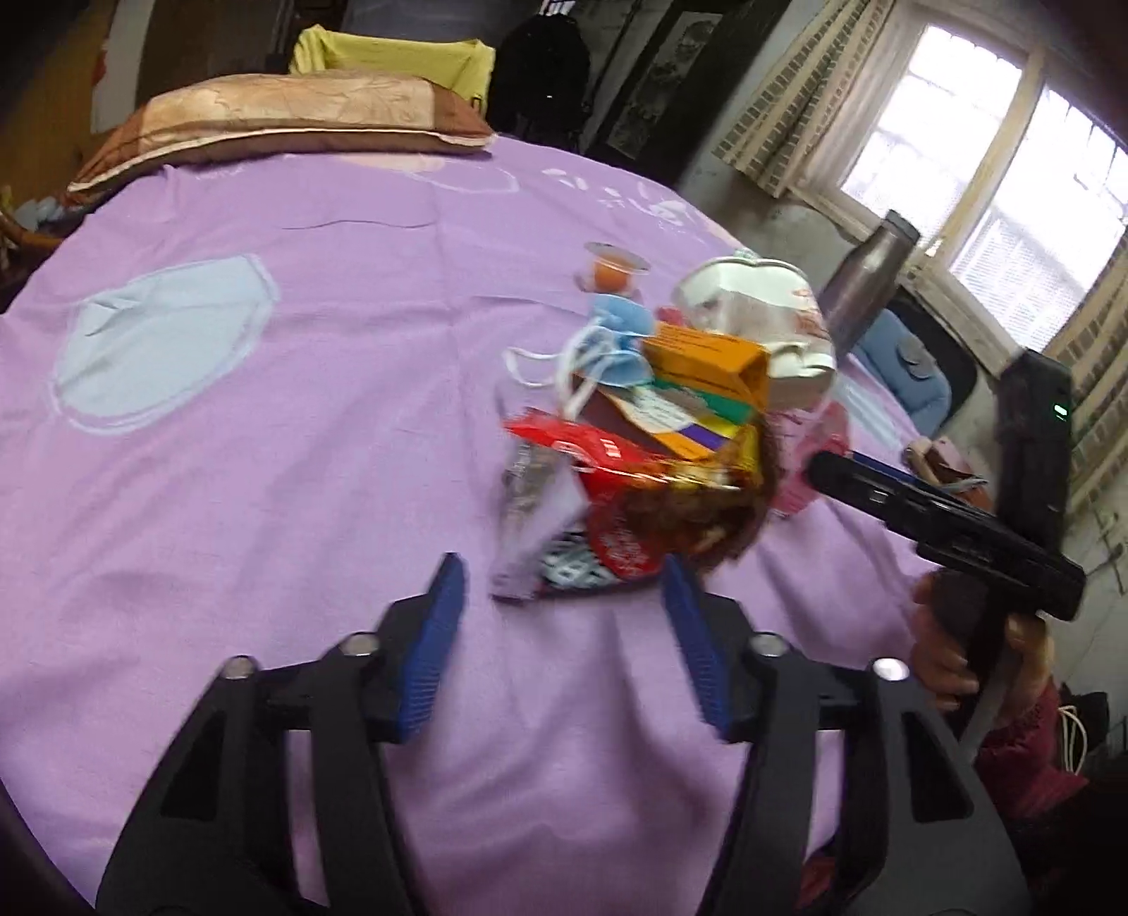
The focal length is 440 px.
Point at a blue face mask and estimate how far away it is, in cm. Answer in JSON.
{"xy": [605, 351], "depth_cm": 18.0}
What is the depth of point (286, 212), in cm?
26.7
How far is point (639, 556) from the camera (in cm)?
14.1
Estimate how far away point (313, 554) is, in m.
0.127
